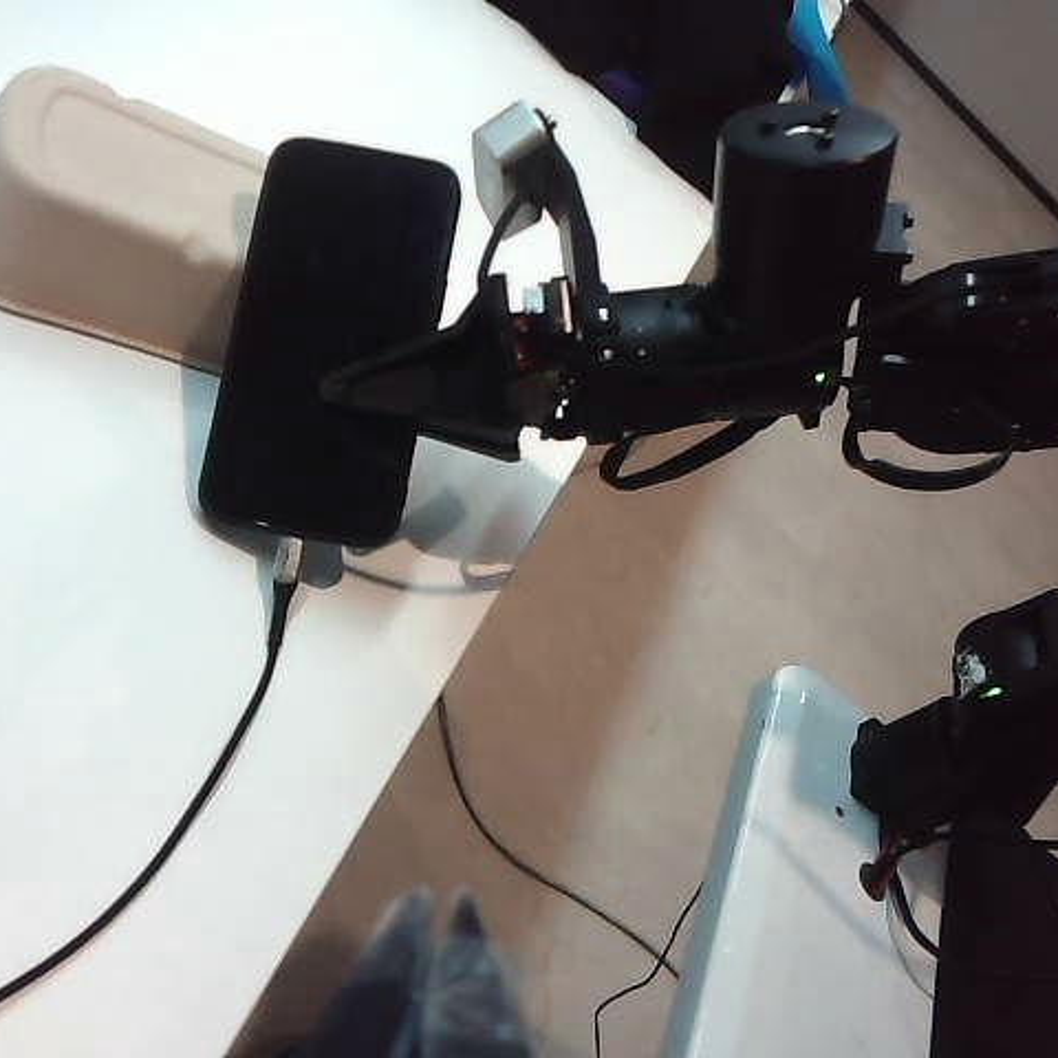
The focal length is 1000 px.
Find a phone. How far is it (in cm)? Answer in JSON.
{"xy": [353, 221], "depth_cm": 43.1}
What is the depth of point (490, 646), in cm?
146.4
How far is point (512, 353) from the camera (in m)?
0.372
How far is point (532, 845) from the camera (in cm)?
133.4
